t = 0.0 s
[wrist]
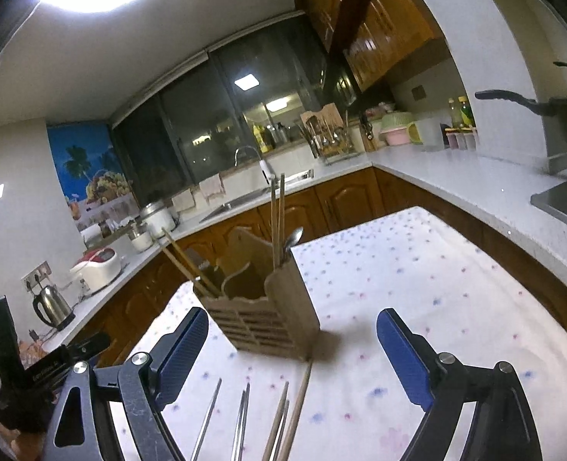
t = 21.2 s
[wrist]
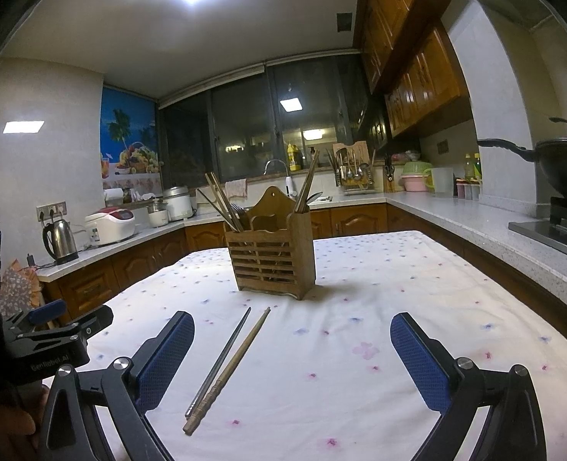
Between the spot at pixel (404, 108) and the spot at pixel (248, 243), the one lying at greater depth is the spot at pixel (404, 108).
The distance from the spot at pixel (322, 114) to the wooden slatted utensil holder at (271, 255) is 197 centimeters.
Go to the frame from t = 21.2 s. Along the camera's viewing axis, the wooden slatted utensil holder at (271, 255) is 38 centimeters out.
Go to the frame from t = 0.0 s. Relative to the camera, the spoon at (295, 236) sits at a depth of 28 centimeters.
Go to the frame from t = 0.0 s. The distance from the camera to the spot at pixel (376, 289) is 36 centimeters.
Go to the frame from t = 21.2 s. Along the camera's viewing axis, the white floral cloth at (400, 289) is 33 centimeters out.
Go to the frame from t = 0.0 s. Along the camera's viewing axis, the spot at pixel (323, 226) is 137 centimeters out.
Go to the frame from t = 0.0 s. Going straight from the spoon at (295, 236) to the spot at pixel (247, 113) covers 190 centimeters.
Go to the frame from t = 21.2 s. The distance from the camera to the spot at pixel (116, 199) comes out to 157 centimeters.
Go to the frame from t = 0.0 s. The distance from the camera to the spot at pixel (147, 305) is 115 centimeters.
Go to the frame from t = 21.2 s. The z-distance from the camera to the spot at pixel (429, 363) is 7 centimeters.
